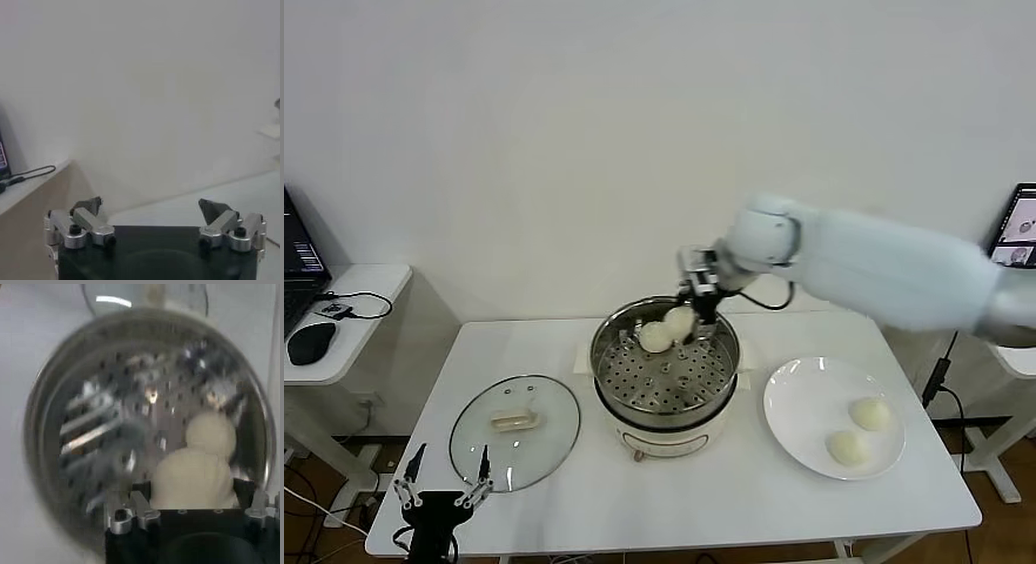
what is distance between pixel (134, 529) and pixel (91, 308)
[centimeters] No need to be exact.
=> About 49cm
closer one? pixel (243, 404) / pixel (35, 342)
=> Pixel (243, 404)
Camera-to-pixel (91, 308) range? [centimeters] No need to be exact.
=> About 53cm
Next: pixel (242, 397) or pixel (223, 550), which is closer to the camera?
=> Pixel (223, 550)
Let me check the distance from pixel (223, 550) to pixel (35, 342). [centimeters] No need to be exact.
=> About 49cm
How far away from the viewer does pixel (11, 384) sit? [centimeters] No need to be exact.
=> About 47cm
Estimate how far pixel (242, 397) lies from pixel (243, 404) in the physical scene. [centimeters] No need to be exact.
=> About 1cm
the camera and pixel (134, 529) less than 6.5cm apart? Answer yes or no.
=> No
